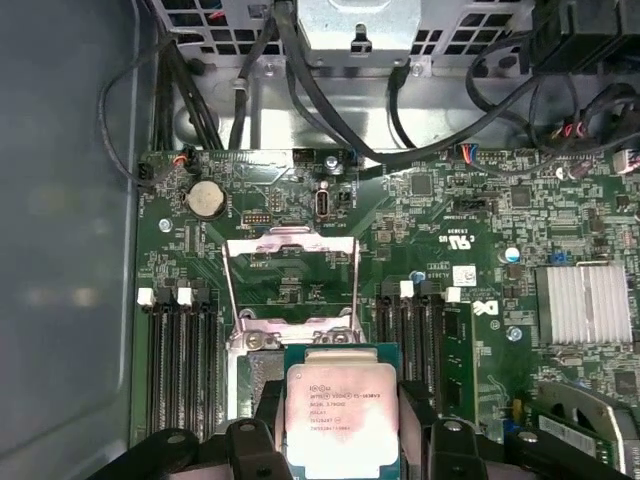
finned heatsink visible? yes
